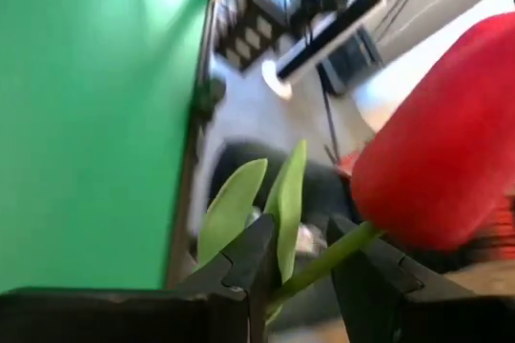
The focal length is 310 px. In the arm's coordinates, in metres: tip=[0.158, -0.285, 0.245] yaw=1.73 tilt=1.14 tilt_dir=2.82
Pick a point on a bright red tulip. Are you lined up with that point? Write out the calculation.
Bright red tulip: at (451, 143)
Spot straight below the gripper: (61, 315)
Gap right in the picture ≈ -0.016 m (as if seen from straight overhead; perspective puts the point's pixel right of the landing spot)
Gap up in the picture ≈ -0.004 m
Picture right, in the arm's axes = (cos(yaw), sin(yaw)) = (cos(1.73), sin(1.73)) = (-0.159, 0.987)
Picture up, in the arm's axes = (-sin(yaw), cos(yaw)) = (-0.987, -0.159)
Move = gap right · picture right + gap up · picture up = -0.016 · (-0.159, 0.987) + (-0.004) · (-0.987, -0.159) = (0.006, -0.015) m
Target = tip + move = (0.158, -0.285) + (0.006, -0.015) = (0.164, -0.300) m
Length of the move = √(0.006² + (-0.015)²) = 0.016 m
Lined up (within 0.02 m)? 0.016 < 0.02, so yes
